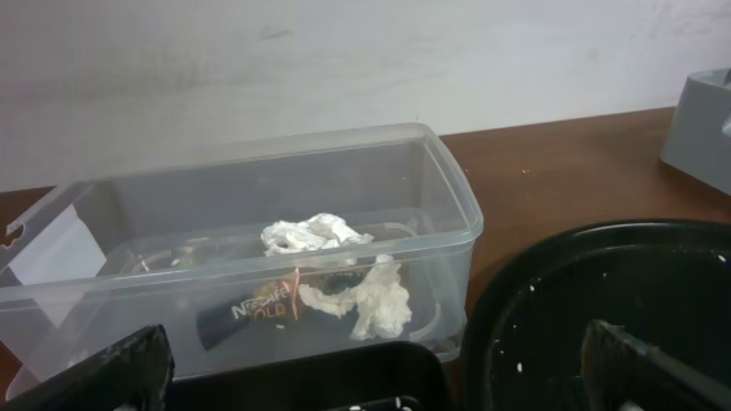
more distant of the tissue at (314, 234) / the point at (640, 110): The point at (640, 110)
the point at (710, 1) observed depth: 0.574 metres
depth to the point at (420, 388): 0.259 metres
